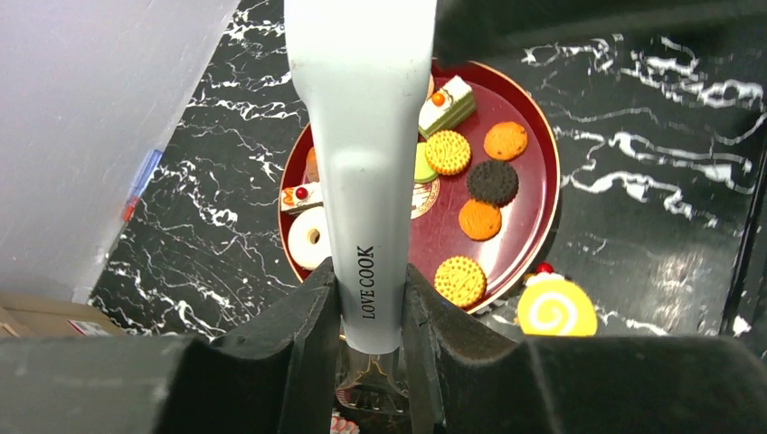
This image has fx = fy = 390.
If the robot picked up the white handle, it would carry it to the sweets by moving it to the right in the frame.
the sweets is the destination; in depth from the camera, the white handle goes farther
